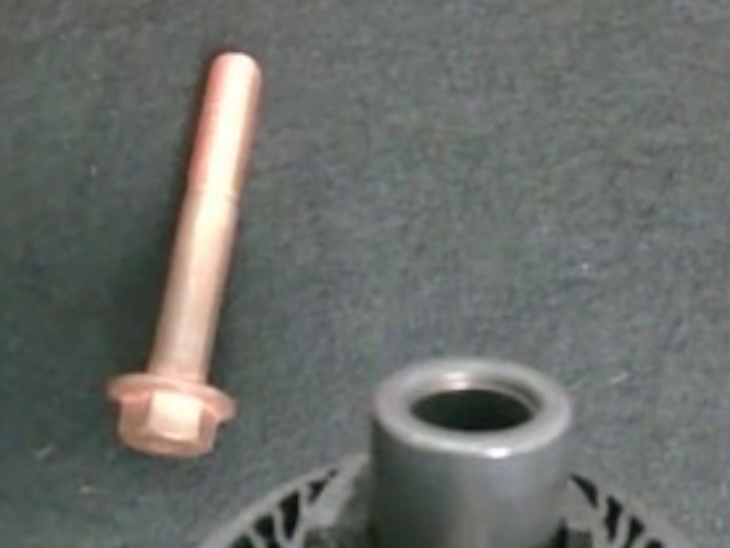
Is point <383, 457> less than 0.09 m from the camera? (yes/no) no
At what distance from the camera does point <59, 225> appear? about 0.216 m
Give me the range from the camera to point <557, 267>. about 0.217 m
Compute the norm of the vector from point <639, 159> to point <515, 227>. about 0.028 m
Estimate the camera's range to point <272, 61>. about 0.226 m
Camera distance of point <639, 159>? about 0.224 m
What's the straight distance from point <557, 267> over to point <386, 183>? about 0.035 m
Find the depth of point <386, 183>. about 0.220 m
